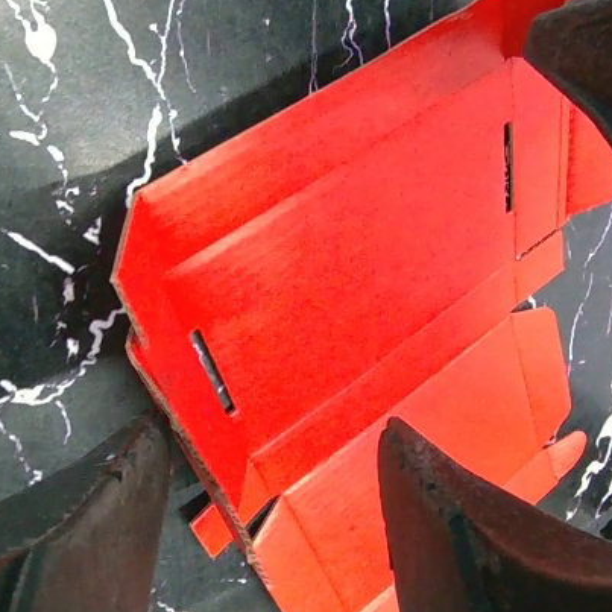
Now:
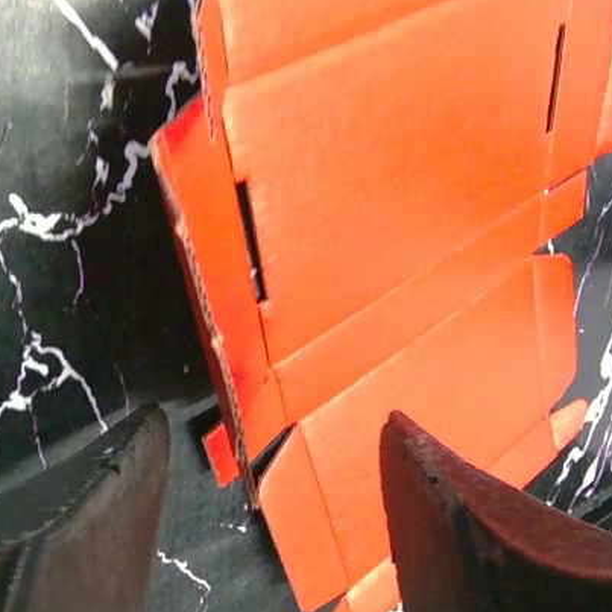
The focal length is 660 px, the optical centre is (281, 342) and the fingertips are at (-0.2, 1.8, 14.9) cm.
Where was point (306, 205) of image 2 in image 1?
[259, 333]
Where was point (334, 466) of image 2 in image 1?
[321, 524]
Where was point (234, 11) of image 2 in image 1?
[165, 216]
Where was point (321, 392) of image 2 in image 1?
[301, 467]
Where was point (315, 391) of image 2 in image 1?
[294, 467]
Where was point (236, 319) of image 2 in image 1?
[208, 430]
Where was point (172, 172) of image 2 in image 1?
[132, 343]
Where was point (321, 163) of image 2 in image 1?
[268, 299]
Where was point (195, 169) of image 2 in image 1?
[150, 334]
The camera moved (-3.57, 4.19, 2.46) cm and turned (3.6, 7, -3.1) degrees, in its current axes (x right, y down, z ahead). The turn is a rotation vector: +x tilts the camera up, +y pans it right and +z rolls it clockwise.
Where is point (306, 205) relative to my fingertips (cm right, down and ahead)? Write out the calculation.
In image 1: (259, 333)
Lens distortion: small
Corrected for the turn = (259, 333) rotated by (-3.6, -7, 3.1) degrees = (177, 371)
Parallax in y = 371 - 205 = 166 px
Pixels from centre = 371 - 342 = 29 px
Depth = (focal length * move down - pixels from centre * move ahead) / parallax = (660 * 4.19 - 29 * 2.46) / 166 = (2765.4 - 71.34) / 166 = 2694.06 / 166 = 16.2 cm
Right of the camera = (x - centre x) * depth / focal length = (306 - 281) * 16.2 / 660 = 0.6 cm
Down from the camera = (y - centre y) * depth / focal length = (205 - 342) * 16.2 / 660 = -3.4 cm
Offset = (right, down, depth) - fingertips = (0.6, -3.4, 16.2) - (-0.2, 1.8, 14.9) = (0.8, -5.2, 1.3) cm
Between the fingers? no
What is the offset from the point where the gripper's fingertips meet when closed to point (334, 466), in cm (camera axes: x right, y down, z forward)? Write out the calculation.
In image 1: (321, 524)
Lens distortion: small
Corrected for the turn = (321, 524) rotated by (-3.6, -7, 3.1) degrees = (229, 569)
Parallax in x = 229 - 334 = -105 px
Pixels from centre = 229 - 281 = -52 px
Depth = (focal length * move right - pixels from centre * move ahead) / parallax = (660 * (-3.57) - (-52) * 2.46) / (-105) = (-2356.2 - (-127.92)) / (-105) = -2228.28 / (-105) = 21.2 cm
Right of the camera = (x - centre x) * depth / focal length = (334 - 281) * 21.2 / 660 = 1.7 cm
Down from the camera = (y - centre y) * depth / focal length = (466 - 342) * 21.2 / 660 = 4.0 cm
Offset = (right, down, depth) - fingertips = (1.7, 4.0, 21.2) - (-0.2, 1.8, 14.9) = (1.9, 2.2, 6.3) cm
Between the fingers? no
